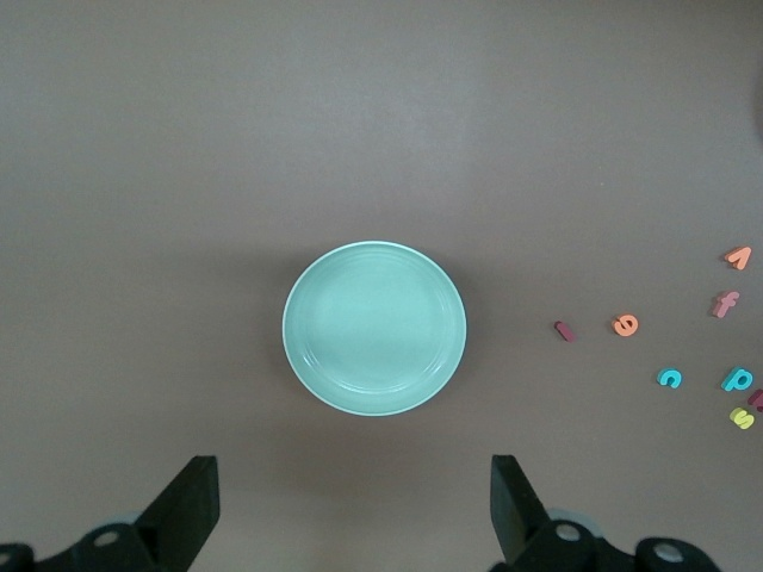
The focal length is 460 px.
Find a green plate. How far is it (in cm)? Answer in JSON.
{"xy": [374, 318], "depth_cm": 51.8}
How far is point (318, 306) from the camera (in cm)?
51.3
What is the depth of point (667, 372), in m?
0.54
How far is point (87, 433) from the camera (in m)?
0.55
